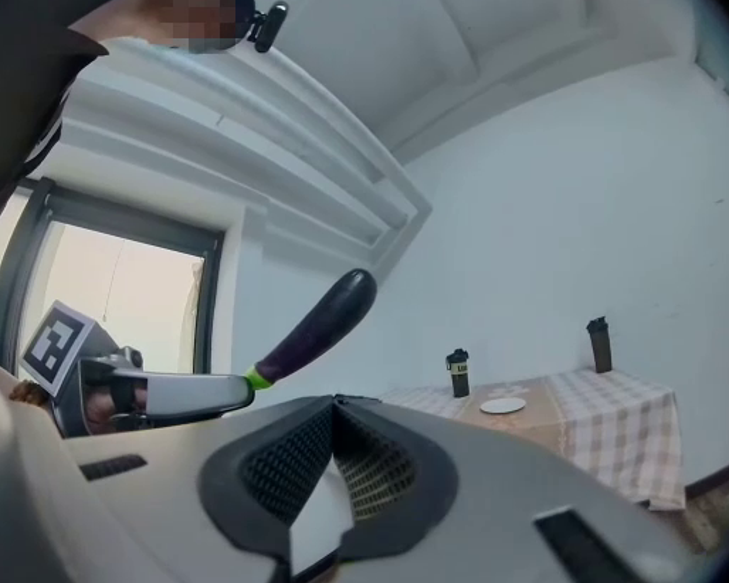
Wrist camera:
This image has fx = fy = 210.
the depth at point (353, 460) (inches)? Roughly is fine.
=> 3 in
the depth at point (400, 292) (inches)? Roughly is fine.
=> 59 in
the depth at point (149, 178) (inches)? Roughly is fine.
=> 21 in
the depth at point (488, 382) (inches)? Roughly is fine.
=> 42 in
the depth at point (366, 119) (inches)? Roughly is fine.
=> 76 in
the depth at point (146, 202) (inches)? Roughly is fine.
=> 24 in
